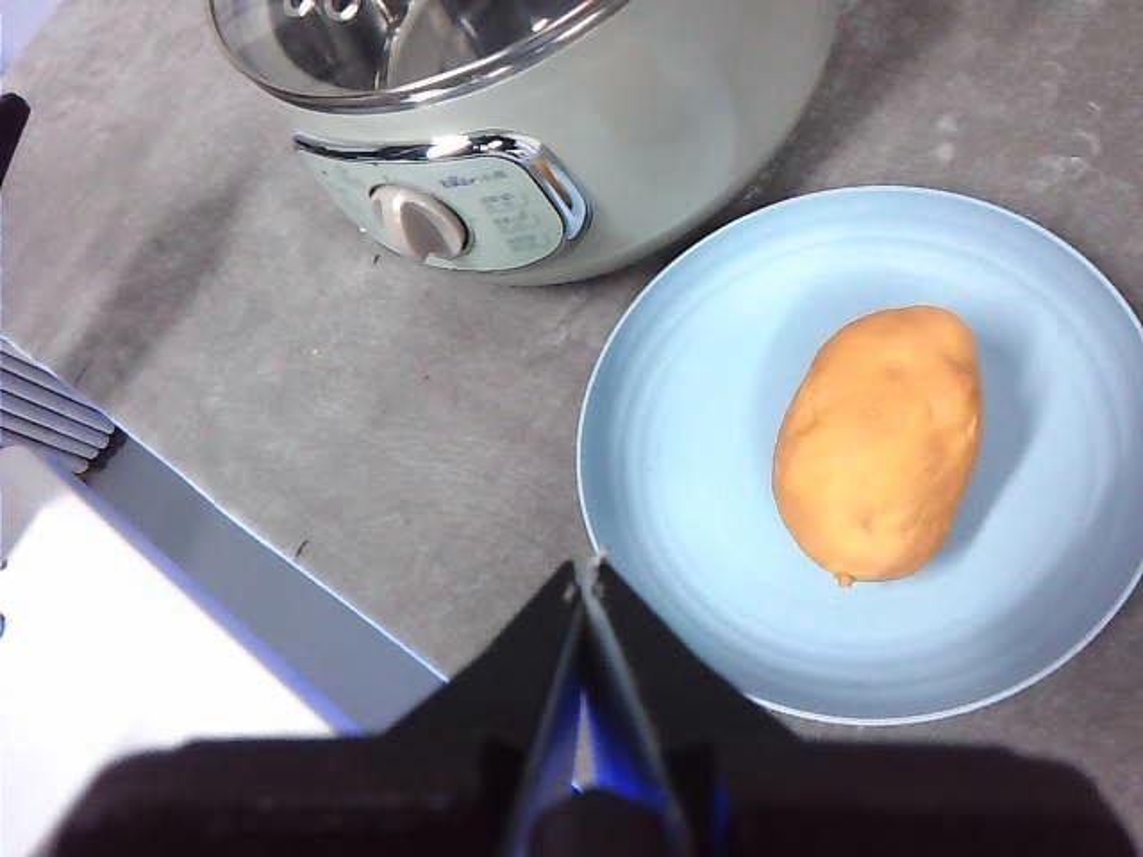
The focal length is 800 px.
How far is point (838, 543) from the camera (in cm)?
25.3
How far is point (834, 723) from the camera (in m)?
0.278
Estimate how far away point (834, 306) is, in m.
0.327
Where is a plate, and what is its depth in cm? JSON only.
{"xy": [715, 538], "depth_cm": 31.1}
